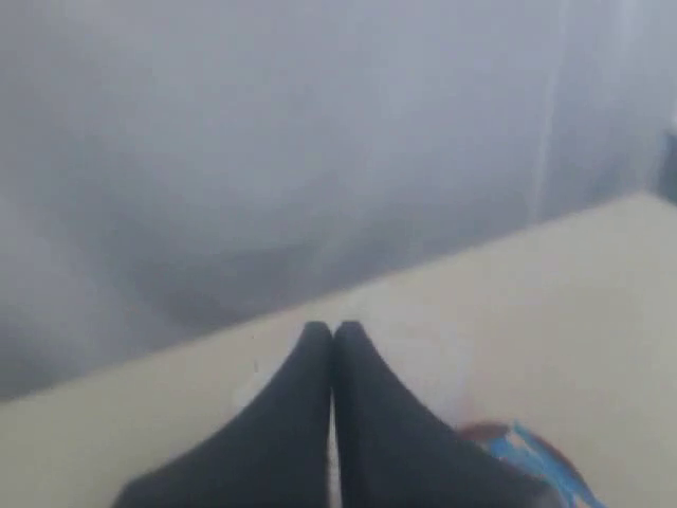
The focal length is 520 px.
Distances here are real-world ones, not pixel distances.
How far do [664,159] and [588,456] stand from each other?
2.966 ft

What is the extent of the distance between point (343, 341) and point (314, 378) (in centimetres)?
1.7

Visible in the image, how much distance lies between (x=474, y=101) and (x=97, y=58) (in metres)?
0.534

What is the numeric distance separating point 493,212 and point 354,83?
407 mm

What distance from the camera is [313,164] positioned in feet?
2.390

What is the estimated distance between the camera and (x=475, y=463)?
63 mm

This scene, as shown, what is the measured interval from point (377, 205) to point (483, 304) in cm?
21.8

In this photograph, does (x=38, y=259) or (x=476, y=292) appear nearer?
(x=38, y=259)

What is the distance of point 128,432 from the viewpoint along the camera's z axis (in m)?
0.570

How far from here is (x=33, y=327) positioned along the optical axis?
662mm

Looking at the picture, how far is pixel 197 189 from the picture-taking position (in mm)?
672

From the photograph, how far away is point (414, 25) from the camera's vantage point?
0.704 meters

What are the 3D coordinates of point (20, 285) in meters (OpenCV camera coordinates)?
(-0.379, 0.066, 0.632)

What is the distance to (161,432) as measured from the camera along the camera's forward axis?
0.571 m

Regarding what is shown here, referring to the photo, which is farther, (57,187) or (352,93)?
(352,93)

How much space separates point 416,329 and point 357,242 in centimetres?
23.1

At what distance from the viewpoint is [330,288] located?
2.785 ft

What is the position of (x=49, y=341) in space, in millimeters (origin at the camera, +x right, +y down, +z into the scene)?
(-371, 143, 679)

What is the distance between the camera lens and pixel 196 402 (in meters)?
0.607

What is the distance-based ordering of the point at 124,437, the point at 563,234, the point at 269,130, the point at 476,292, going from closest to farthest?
the point at 124,437
the point at 269,130
the point at 476,292
the point at 563,234

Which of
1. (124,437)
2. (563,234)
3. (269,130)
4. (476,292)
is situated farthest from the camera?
(563,234)

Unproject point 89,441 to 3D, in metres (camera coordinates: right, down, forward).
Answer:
(-0.263, 0.225, 0.560)

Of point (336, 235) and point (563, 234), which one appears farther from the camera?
point (563, 234)
